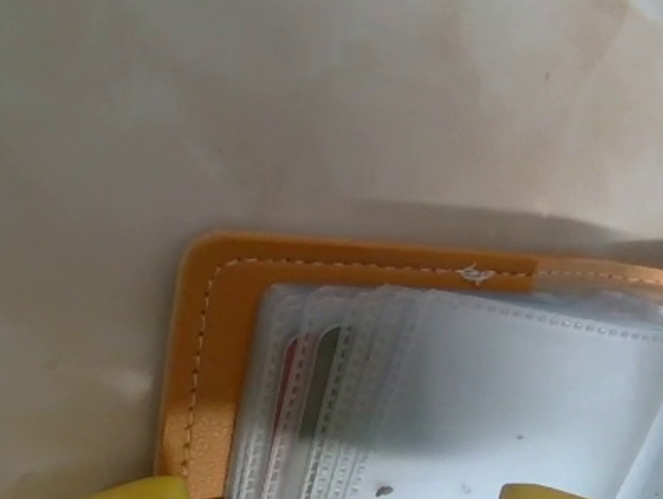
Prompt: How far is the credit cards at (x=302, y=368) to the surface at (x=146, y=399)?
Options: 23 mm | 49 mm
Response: 23 mm

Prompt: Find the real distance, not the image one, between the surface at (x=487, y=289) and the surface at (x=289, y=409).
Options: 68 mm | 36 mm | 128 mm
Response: 36 mm

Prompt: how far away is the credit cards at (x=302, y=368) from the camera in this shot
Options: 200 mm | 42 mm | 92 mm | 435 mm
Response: 92 mm

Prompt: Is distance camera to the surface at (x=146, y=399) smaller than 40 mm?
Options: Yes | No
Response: No

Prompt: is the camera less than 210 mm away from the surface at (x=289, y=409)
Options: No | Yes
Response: Yes

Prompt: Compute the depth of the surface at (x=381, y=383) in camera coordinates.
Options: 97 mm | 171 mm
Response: 97 mm

